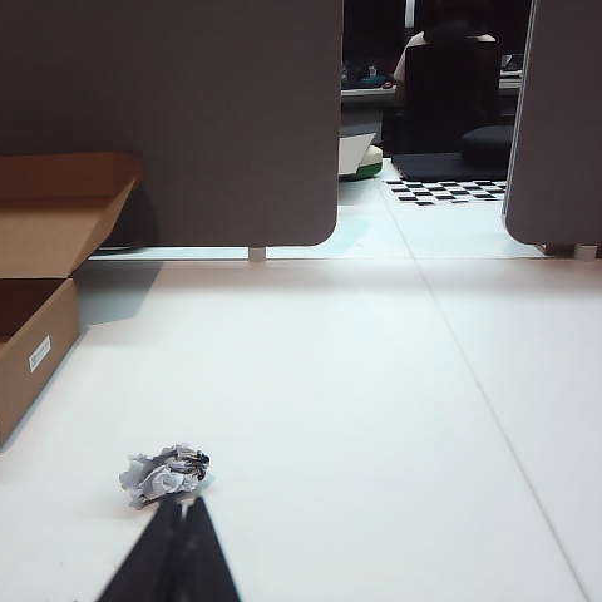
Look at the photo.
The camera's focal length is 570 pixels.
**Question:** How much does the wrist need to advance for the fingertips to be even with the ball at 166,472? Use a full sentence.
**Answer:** Along the tool axis, the ball at 166,472 sits beyond the tool tip by 177 mm.

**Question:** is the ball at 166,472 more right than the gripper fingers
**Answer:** No

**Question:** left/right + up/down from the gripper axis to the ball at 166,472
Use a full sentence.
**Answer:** In the end effector's frame, pointing the fingers straight at the ball at 166,472 calls for a shift of 40 mm left and 188 mm down.

